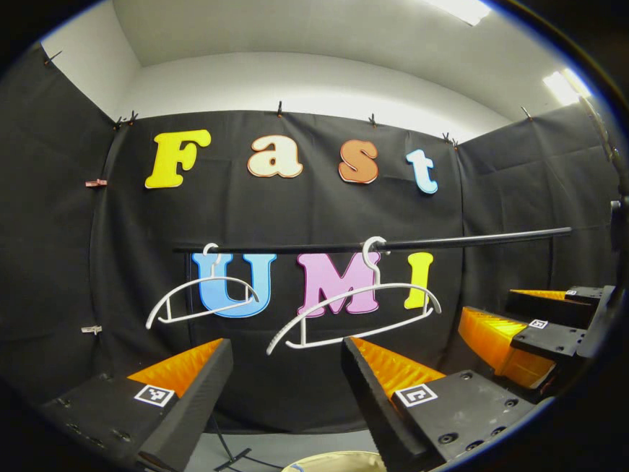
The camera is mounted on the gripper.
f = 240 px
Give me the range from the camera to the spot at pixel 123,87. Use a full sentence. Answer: The spot at pixel 123,87 has a depth from the camera of 95.4 cm.
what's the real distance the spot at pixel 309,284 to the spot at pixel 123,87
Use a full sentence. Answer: The 3D distance between the spot at pixel 309,284 and the spot at pixel 123,87 comes to 213.1 cm.
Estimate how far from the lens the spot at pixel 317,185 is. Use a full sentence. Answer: The camera's distance to the spot at pixel 317,185 comes out to 96.8 cm.
